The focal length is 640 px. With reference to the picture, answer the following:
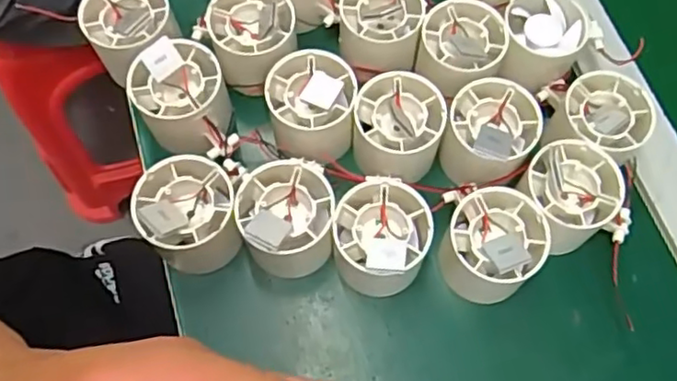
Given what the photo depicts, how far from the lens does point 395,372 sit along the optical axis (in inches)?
14.51

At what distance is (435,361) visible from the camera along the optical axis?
1.216 feet

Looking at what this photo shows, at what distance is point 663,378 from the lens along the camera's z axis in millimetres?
356

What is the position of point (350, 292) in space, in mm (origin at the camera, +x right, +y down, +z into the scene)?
(8, 61, 386)

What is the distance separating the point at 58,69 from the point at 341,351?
63.9cm

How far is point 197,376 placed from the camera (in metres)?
0.22

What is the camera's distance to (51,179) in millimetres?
1053

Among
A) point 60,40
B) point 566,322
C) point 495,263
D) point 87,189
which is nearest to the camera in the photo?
point 495,263

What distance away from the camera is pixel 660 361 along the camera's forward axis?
36.1 cm

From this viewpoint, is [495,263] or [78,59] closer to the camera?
[495,263]

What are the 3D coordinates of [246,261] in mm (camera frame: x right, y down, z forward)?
(-56, 43, 396)

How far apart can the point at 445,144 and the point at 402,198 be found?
0.205 ft

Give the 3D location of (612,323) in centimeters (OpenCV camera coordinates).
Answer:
(16.1, 7.8, 37.2)

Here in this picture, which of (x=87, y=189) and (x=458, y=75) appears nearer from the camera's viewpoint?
(x=458, y=75)

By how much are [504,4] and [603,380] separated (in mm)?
235

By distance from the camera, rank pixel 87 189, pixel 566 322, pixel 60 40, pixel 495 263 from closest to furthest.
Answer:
pixel 495 263, pixel 566 322, pixel 60 40, pixel 87 189

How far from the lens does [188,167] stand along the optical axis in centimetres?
36.4

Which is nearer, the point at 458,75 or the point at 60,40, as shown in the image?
the point at 458,75

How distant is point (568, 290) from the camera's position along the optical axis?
38.2cm

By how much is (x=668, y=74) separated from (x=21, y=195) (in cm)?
95.0

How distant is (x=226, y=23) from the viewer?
1.321 ft

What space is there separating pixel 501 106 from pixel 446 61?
0.04 metres

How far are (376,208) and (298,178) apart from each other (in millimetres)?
47
